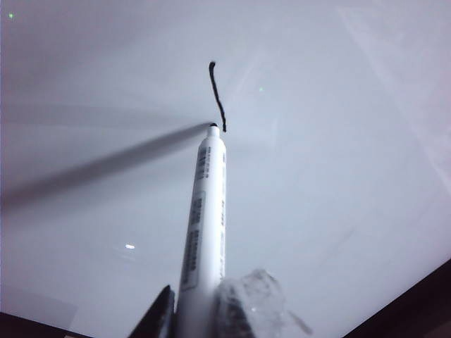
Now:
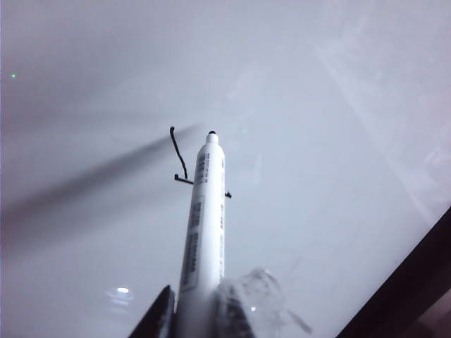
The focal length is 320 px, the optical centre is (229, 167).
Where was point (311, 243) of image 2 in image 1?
[368, 216]
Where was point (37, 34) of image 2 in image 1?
out of view
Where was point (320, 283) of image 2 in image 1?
[368, 259]
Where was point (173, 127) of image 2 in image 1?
[214, 60]
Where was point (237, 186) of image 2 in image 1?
[288, 144]
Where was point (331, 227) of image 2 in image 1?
[397, 198]
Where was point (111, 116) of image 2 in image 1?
[133, 43]
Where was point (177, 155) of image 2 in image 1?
[216, 100]
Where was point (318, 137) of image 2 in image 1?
[409, 80]
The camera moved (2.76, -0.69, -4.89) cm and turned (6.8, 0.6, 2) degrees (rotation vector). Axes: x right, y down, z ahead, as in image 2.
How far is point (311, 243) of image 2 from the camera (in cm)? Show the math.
Match in image 1: (368, 216)
Lens distortion: small
Corrected for the turn = (368, 216) rotated by (-6.8, -0.6, -2) degrees = (370, 250)
Disparity in x = 370 - 311 = 59 px
Pixels from centre = 370 - 229 = 141 px
Depth = (focal length × move right - pixels from centre × move ahead) / disparity = (320 × 2.76 - 141 × (-4.89)) / 59 = (883.2 - (-689.49)) / 59 = 1572.69 / 59 = 26.7 cm
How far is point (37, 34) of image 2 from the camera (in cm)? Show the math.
Match in image 1: out of view, so can't triangulate
Depth by eye ≈ 19.4 cm
